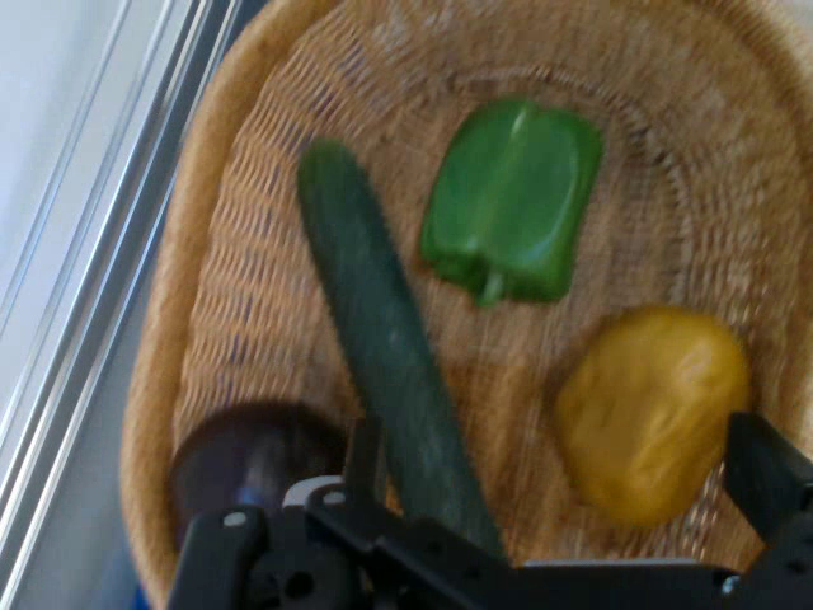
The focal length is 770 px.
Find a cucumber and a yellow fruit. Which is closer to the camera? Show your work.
Cucumber: at (388, 343), depth ≈ 32.1 cm
Yellow fruit: at (652, 409), depth ≈ 28.6 cm
Compare the depths: 28.6 < 32.1
Answer: yellow fruit
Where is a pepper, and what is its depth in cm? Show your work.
Position in the image: (511, 200)
Edge pixels: (484, 305), (533, 103)
Apparent size = √((533 − 484)² + (305 − 103)²) = 208 px
True size ≈ 8.5 cm
Depth = focal length × true size ÷ apparent size = 770 × 8.5 ÷ 208 = 31.5 cm
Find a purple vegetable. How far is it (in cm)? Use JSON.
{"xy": [254, 459], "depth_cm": 30.8}
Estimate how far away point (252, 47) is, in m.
0.339
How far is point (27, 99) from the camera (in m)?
0.447
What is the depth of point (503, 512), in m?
0.347
